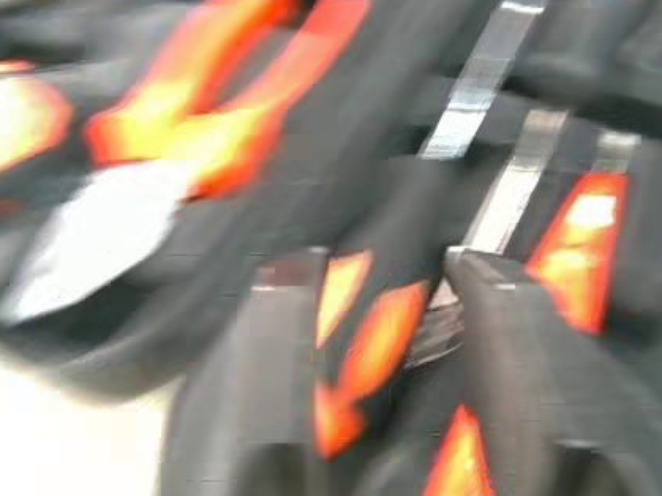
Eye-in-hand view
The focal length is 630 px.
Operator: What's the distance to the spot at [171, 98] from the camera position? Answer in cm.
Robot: It's roughly 18.1 centimetres from the lens.
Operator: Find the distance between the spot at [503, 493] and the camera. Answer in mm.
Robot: Estimated at 76 millimetres.
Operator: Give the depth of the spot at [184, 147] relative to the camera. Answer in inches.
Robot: 6.7 inches from the camera.
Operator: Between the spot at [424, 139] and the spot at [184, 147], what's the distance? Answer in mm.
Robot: Best guess: 67 millimetres.
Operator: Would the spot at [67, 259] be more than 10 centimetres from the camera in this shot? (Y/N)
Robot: Y
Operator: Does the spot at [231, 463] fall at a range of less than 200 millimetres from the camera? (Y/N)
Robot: Y
